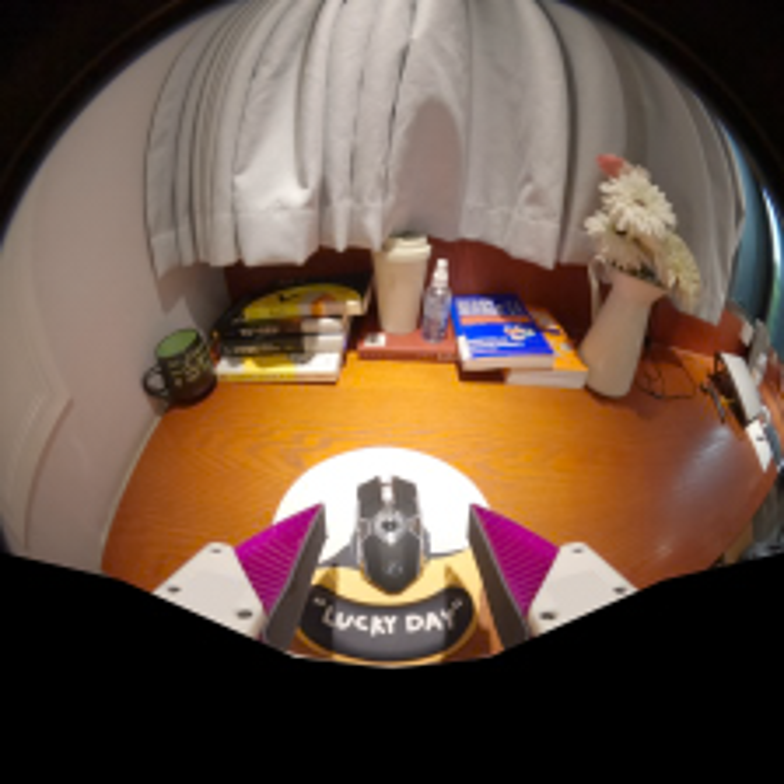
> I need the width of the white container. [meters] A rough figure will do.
approx. 0.07 m
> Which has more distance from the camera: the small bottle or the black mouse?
the small bottle
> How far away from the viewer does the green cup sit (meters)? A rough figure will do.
approx. 0.37 m
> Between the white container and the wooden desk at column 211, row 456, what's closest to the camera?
the wooden desk
